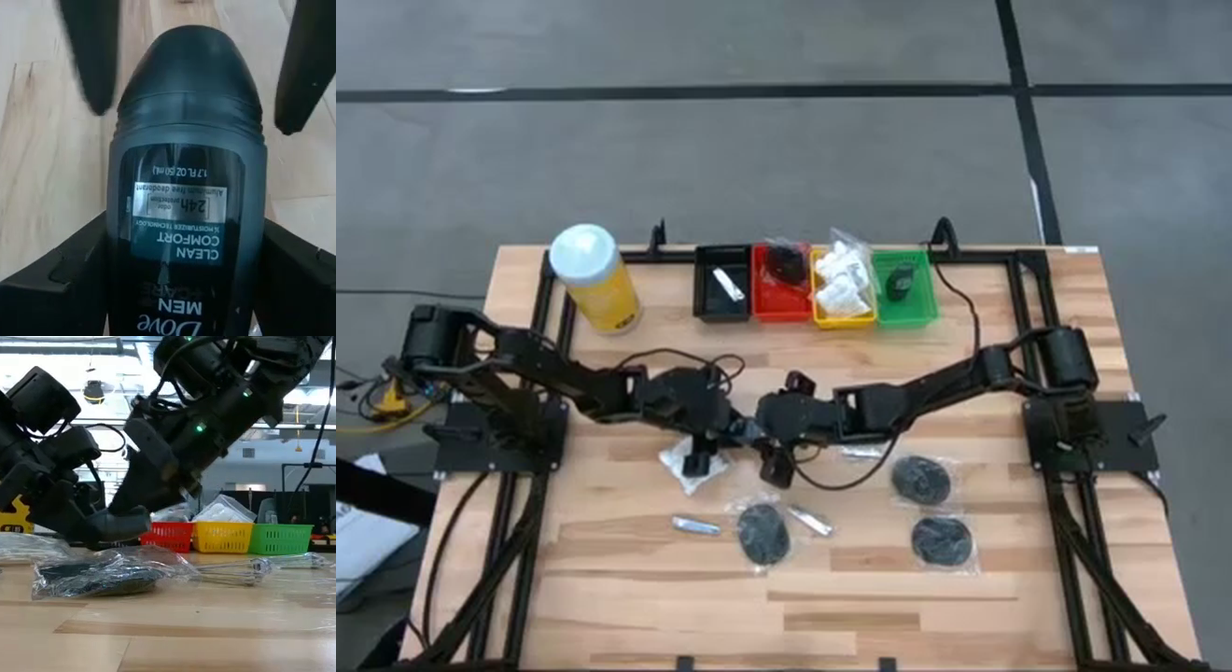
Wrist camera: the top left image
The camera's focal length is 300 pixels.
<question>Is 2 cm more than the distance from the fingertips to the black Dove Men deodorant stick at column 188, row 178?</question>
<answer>No.</answer>
